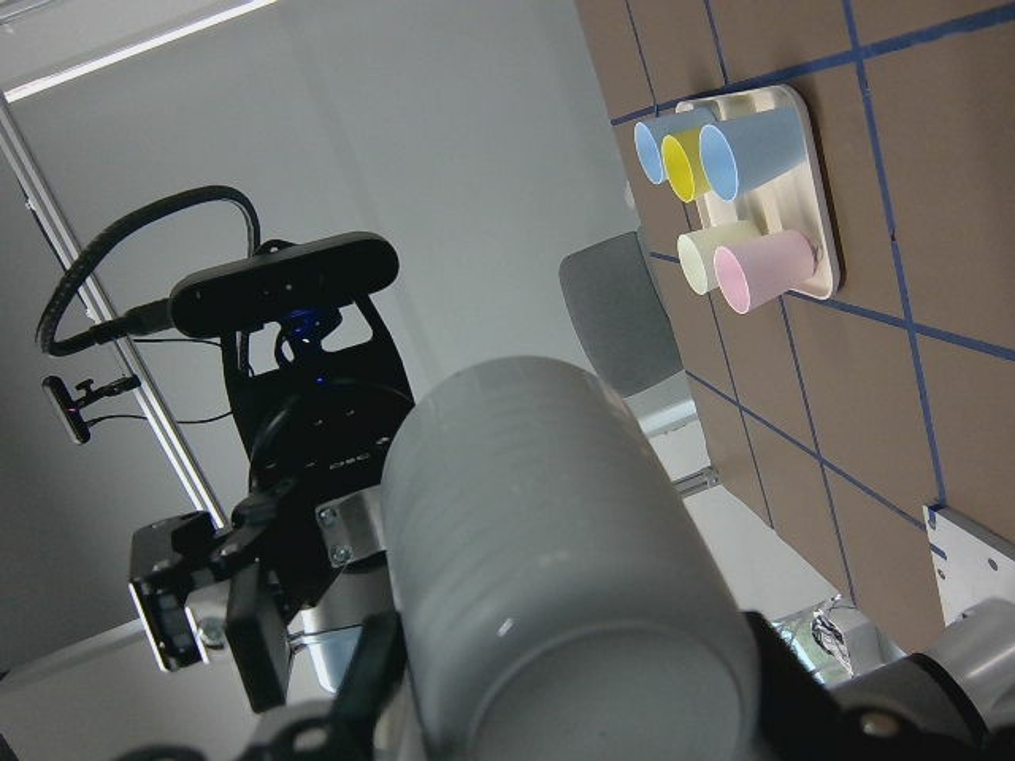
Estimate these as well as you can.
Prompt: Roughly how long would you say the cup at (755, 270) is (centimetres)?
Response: About 10.0 centimetres

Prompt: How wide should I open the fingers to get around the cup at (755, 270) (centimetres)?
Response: About 6.3 centimetres

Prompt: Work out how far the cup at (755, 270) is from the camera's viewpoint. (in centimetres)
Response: About 75.6 centimetres

